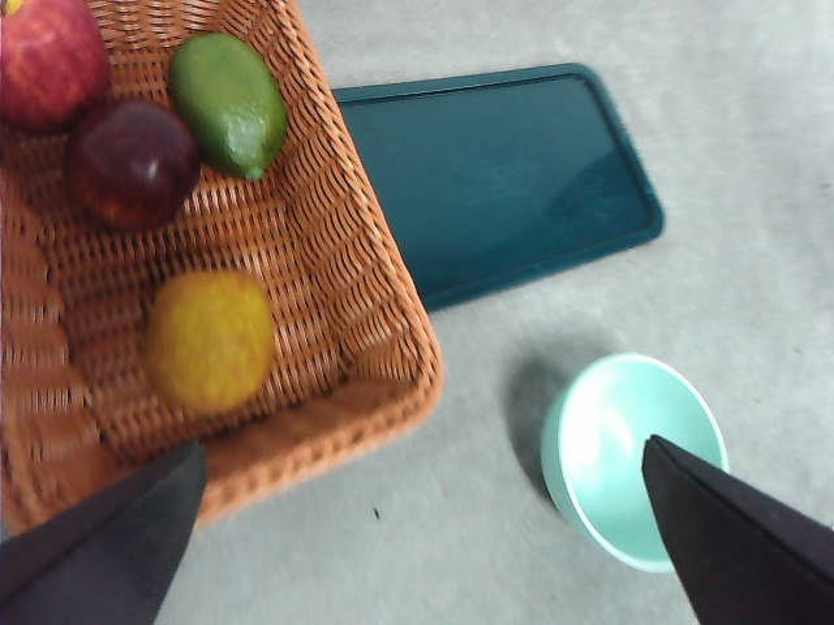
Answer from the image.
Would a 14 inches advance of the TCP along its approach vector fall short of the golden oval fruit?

no

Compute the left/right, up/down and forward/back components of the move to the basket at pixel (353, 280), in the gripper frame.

left: 1.6 inches, down: 1.1 inches, forward: 8.3 inches

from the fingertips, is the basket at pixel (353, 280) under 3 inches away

no

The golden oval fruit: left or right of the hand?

left

